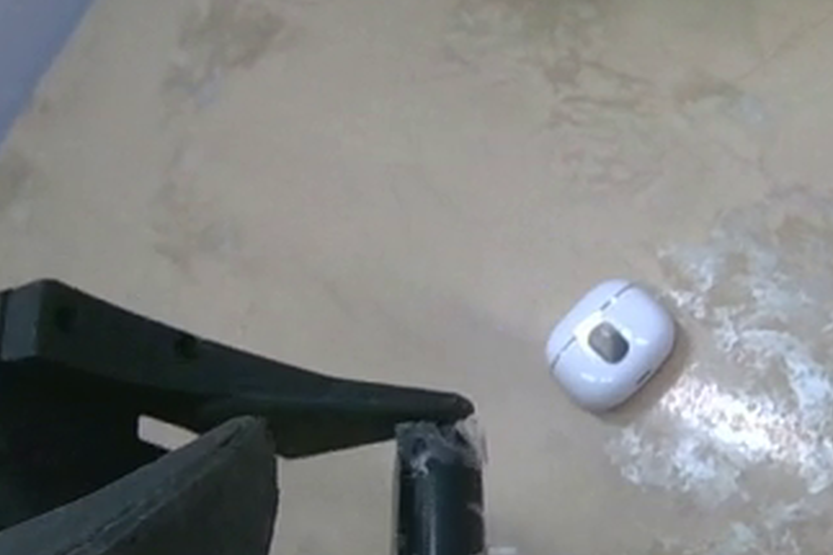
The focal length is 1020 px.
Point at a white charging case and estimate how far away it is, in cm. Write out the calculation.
Position in the image: (609, 344)
Opposite edges: (564, 389), (654, 300)
Apparent size = sqrt((654 - 564)^2 + (389 - 300)^2) = 127 px
Physical size ≈ 5.3 cm
Depth = focal length * physical size / apparent size = 1020 * 5.3 / 127 = 42.6 cm
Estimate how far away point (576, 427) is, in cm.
43.8
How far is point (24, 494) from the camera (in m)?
0.238
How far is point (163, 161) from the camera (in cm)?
60.7
